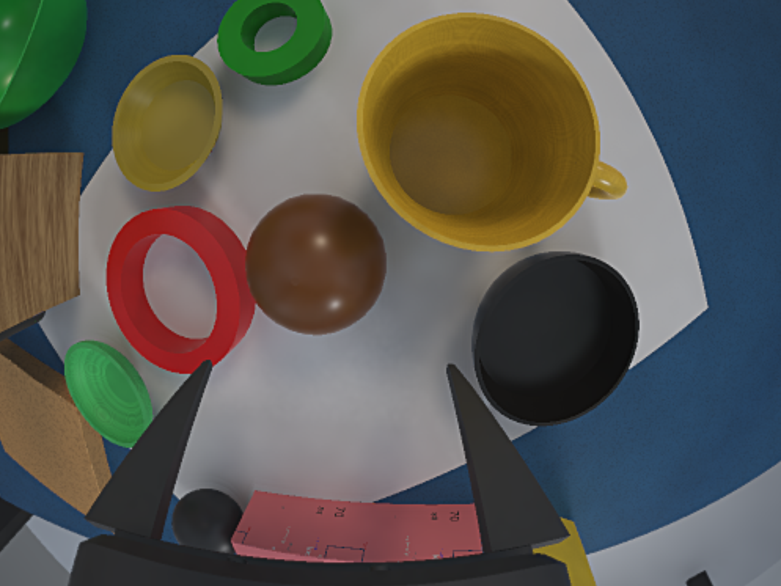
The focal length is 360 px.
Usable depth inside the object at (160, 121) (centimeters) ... 1.6
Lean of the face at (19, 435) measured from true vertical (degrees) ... 90
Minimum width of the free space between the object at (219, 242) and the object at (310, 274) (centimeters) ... 1.7
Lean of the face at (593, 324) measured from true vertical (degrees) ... 90
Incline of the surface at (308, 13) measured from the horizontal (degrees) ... 0
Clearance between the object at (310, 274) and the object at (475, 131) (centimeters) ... 1.6
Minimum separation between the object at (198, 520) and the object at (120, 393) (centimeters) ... 5.8
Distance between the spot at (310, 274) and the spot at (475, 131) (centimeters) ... 11.5
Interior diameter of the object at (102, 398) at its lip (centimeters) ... 8.8
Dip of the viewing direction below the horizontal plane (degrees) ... 74
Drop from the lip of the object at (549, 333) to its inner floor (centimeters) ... 2.4
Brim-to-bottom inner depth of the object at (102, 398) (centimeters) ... 2.6
